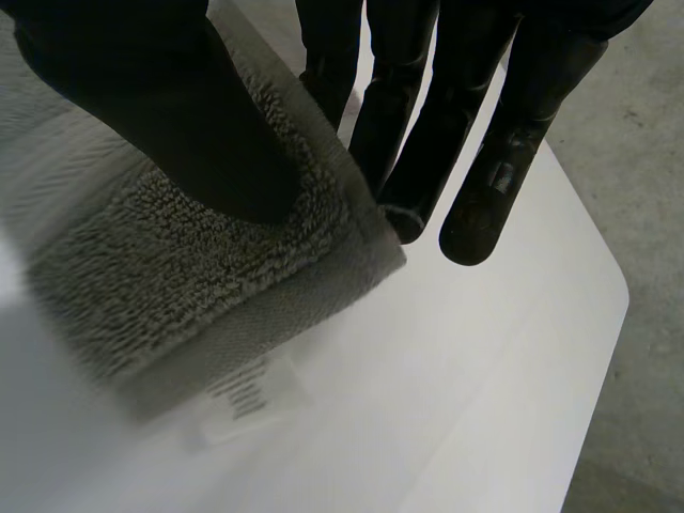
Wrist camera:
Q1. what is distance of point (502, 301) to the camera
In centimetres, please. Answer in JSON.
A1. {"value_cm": 38.9}

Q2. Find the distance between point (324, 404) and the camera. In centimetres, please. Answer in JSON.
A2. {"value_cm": 24.2}

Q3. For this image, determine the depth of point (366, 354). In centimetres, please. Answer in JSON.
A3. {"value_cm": 27.2}

